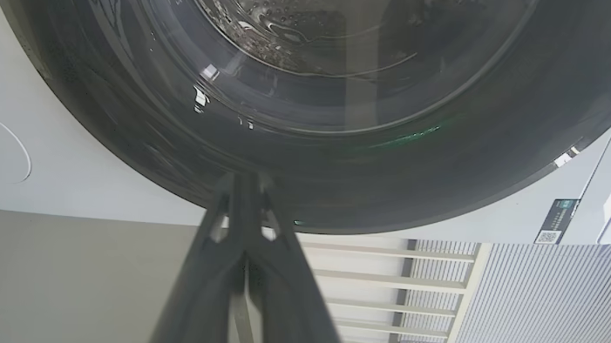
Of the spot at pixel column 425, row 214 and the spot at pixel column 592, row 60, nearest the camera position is the spot at pixel column 592, row 60.
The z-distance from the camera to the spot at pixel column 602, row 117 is 30.9 centimeters.
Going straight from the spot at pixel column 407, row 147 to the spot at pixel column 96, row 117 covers 25.1 centimeters.
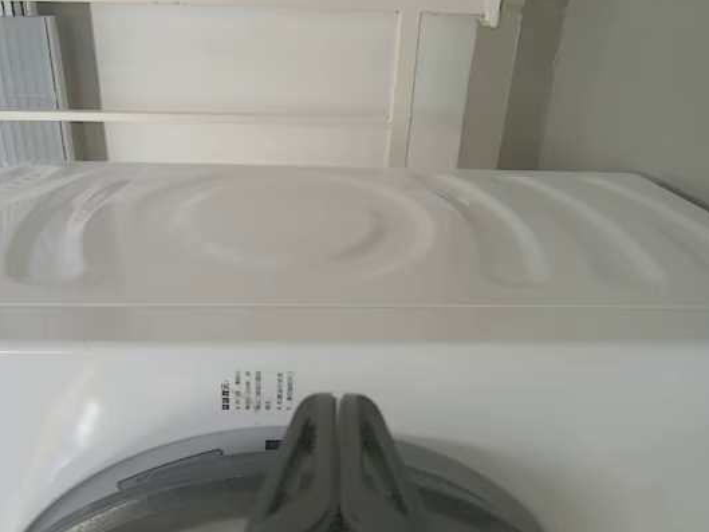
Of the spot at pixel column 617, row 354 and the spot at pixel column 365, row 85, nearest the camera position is the spot at pixel column 617, row 354.
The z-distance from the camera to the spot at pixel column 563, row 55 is 107.7 centimeters.
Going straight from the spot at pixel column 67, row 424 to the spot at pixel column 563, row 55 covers 96.2 centimeters.
